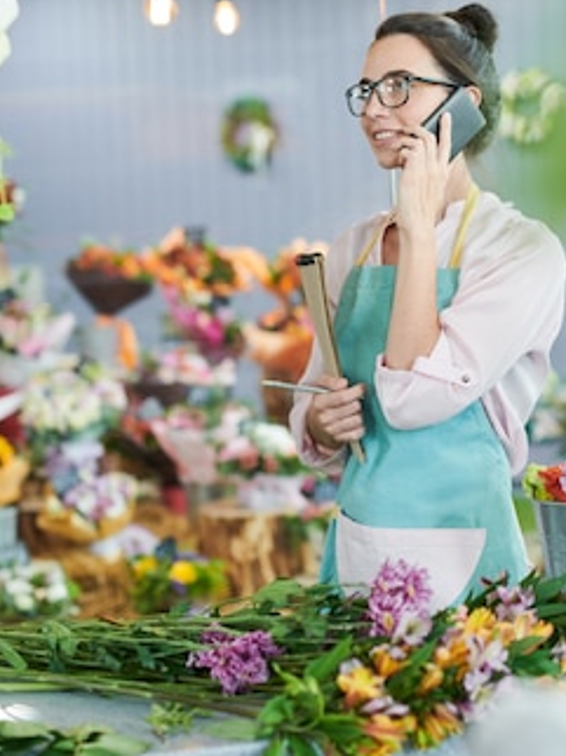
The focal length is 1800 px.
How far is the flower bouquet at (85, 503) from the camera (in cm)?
553.1
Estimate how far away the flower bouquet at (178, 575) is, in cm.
552.0
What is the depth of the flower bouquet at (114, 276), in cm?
634.4
